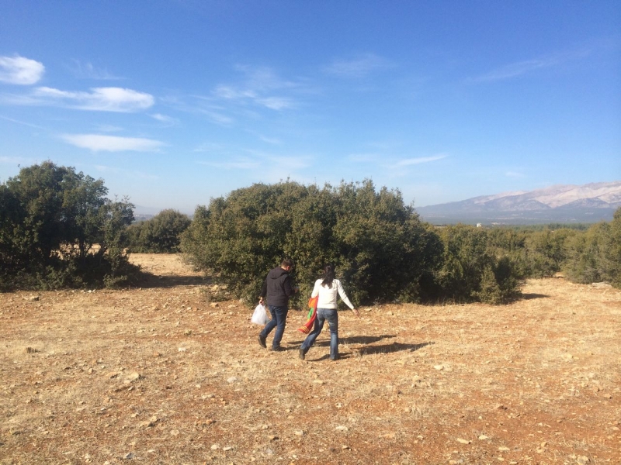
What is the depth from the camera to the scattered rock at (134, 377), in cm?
653.5
